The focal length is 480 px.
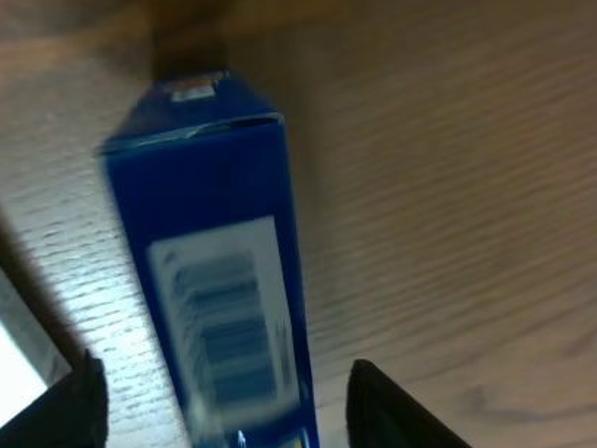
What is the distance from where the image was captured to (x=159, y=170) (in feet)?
0.208

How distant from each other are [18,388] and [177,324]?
11.6cm

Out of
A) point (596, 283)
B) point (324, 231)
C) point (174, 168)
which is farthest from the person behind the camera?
point (596, 283)

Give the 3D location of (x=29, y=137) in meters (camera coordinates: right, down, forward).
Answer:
(-0.089, -0.029, 0.146)

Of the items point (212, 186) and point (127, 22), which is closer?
point (212, 186)

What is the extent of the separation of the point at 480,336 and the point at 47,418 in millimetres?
203

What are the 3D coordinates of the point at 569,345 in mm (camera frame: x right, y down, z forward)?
(128, 58, 247)

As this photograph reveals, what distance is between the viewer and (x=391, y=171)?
0.187m

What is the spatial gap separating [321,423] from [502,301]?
9.9cm

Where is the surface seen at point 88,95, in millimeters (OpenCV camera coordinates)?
(-69, -42, 147)

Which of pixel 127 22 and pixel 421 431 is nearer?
pixel 421 431

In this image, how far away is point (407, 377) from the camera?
0.228m

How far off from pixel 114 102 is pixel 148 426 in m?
0.139

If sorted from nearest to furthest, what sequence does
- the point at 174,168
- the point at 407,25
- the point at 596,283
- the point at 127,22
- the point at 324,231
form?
the point at 174,168, the point at 127,22, the point at 407,25, the point at 324,231, the point at 596,283

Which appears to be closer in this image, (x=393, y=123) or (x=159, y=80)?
(x=159, y=80)

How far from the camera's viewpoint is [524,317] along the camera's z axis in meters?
0.233

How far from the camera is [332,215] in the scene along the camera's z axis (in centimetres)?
18.7

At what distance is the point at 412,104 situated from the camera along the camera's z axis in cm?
18.0

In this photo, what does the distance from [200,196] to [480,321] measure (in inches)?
7.59

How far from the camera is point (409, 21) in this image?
16.9 centimetres

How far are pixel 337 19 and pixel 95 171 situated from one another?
97 mm

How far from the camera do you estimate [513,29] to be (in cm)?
18.1

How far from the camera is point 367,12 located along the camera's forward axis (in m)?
0.164
